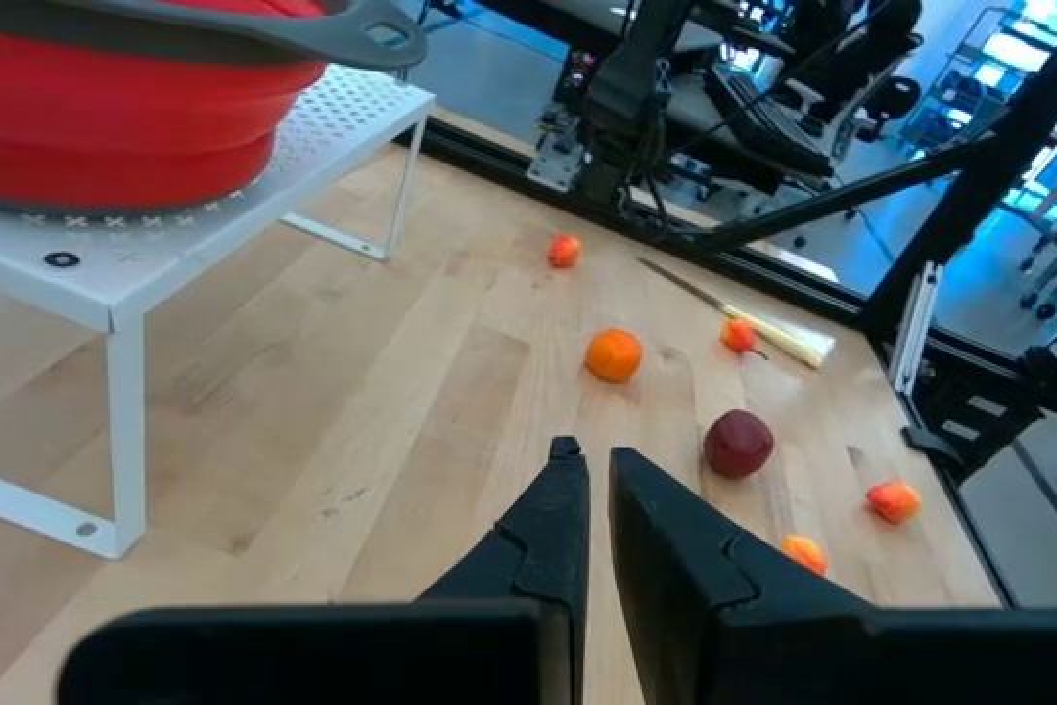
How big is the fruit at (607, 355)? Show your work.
Real size ≈ 4.2 cm
Opposite edges: (586, 355), (641, 355)
Size in the image = 641 − 586 = 55 px
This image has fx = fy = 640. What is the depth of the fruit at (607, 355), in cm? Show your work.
Depth = focal length × real size ÷ size in the image = 640 × 4.2 ÷ 55 = 48.9 cm
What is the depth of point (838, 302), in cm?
75.3
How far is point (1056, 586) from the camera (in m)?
2.002
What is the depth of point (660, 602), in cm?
7.5
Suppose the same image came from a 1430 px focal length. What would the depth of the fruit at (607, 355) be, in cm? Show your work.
Depth = focal length × real size ÷ size in the image = 1430 × 4.2 ÷ 55 = 109.2 cm
